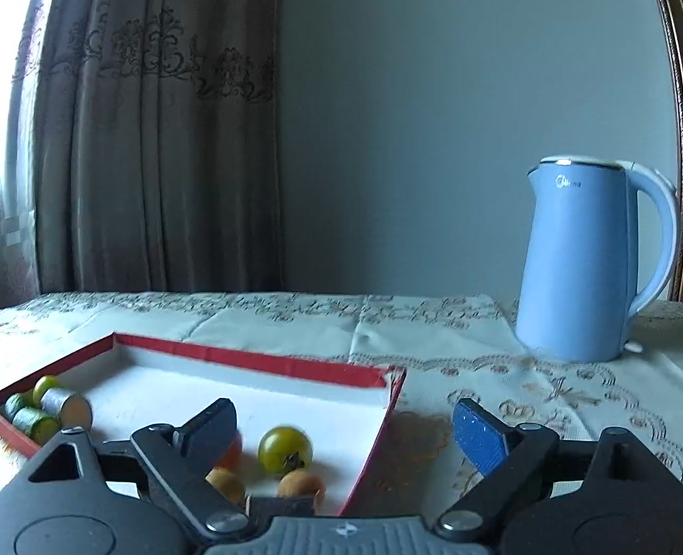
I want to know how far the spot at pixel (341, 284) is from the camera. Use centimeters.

133.0 cm.

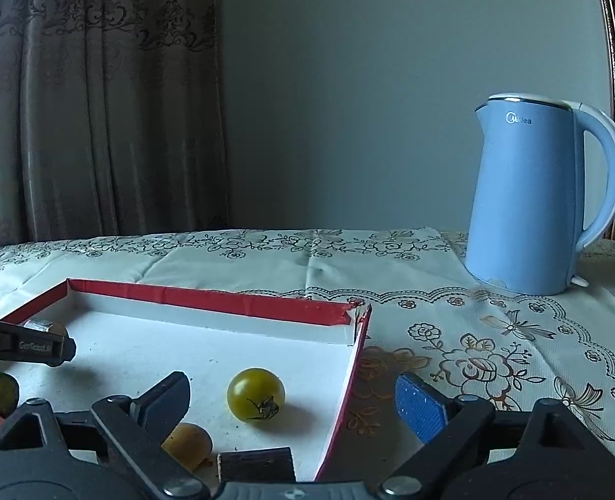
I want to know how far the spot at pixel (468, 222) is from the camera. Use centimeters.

105.9 cm.

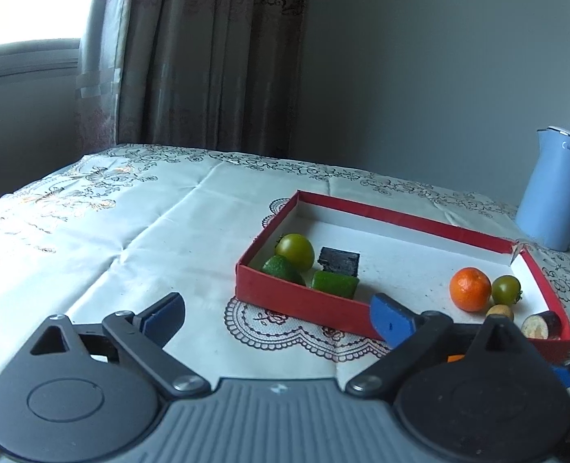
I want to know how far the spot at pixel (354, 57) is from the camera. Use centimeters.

109.7 cm.

